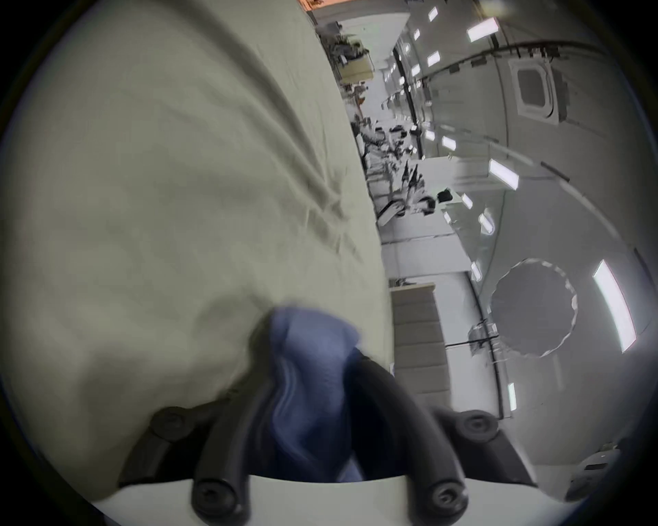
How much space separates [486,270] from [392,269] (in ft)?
24.09

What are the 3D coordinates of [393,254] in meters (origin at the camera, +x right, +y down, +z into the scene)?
(1.194, -0.167, 3.470)

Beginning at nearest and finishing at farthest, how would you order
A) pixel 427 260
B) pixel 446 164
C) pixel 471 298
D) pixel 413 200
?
1. pixel 413 200
2. pixel 427 260
3. pixel 446 164
4. pixel 471 298

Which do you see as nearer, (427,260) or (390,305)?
(390,305)

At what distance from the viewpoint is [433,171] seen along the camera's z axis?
521.5 centimetres

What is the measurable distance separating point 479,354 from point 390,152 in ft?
24.15

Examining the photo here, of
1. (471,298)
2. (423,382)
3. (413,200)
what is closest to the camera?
(423,382)

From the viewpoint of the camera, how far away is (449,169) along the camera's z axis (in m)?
5.03

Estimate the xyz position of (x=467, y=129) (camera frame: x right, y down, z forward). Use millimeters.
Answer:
(5544, -5383, 5220)

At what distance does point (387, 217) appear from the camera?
2.79m

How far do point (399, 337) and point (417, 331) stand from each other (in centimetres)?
13.0

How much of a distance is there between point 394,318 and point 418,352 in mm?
311

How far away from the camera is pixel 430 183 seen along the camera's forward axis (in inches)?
213.82

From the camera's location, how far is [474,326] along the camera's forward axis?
18.569 ft

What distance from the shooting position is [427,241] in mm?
3417

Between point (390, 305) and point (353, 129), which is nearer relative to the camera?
point (390, 305)

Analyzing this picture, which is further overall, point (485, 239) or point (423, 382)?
point (485, 239)

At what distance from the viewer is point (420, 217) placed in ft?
13.28

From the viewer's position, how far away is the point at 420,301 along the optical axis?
4.340ft

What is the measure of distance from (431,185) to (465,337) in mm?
5555

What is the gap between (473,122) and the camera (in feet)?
15.44

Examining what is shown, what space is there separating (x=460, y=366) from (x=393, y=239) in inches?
222.40

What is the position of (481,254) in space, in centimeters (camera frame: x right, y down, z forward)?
(726.2, -44.7, 746.7)
